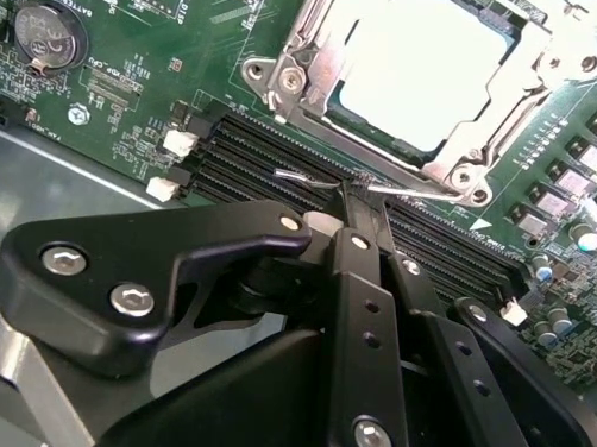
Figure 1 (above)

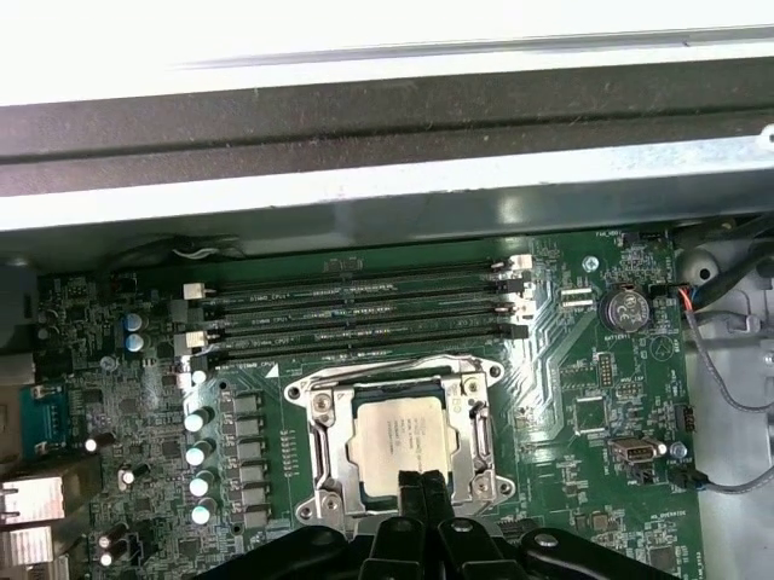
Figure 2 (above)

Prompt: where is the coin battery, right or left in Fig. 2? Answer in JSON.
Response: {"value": "right"}

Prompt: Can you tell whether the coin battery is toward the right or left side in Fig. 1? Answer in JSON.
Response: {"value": "left"}

